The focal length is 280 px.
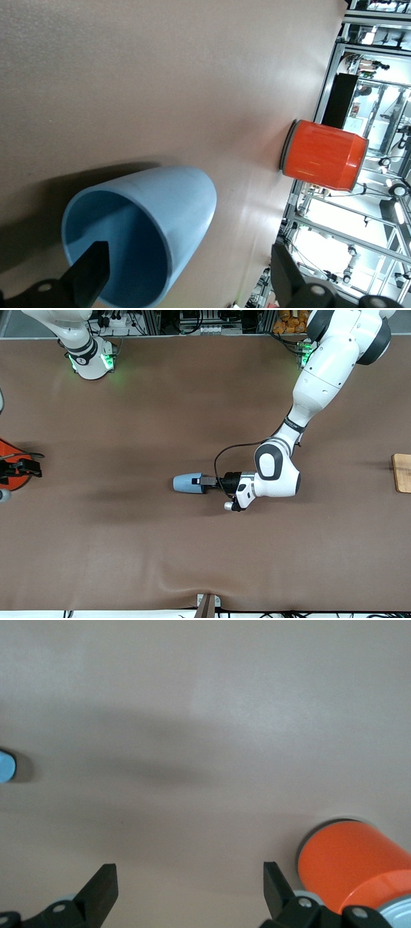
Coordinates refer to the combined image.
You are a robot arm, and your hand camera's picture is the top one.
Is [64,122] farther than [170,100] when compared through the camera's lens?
No

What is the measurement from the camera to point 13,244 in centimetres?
14.1

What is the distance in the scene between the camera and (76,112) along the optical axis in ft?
0.501

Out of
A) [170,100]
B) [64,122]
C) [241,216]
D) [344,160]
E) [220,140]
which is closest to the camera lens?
[64,122]

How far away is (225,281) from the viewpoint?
0.626m

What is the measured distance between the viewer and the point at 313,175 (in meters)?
0.768

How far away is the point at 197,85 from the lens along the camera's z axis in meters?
0.261

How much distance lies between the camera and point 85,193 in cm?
15.1

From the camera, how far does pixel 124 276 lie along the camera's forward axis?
0.178 meters

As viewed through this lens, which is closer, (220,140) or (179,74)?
(179,74)

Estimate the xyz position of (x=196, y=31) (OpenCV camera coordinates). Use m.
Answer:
(-0.007, -0.104, 0.233)

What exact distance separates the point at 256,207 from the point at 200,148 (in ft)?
1.436

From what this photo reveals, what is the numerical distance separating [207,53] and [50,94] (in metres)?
0.162

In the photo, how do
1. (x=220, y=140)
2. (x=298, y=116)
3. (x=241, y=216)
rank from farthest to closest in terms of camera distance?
(x=298, y=116) → (x=241, y=216) → (x=220, y=140)

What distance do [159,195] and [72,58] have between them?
0.286ft

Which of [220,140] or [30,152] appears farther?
[220,140]

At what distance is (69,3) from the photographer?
131 mm

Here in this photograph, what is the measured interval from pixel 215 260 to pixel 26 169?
416 millimetres

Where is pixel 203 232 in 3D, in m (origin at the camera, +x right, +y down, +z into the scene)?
(-0.002, 0.056, 0.196)

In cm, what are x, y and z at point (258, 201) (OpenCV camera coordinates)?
(13.8, 12.4, 70.6)

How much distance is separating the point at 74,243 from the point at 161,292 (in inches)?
2.46

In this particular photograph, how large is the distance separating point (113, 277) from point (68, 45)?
0.456ft

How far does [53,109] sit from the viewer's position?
14.0 centimetres
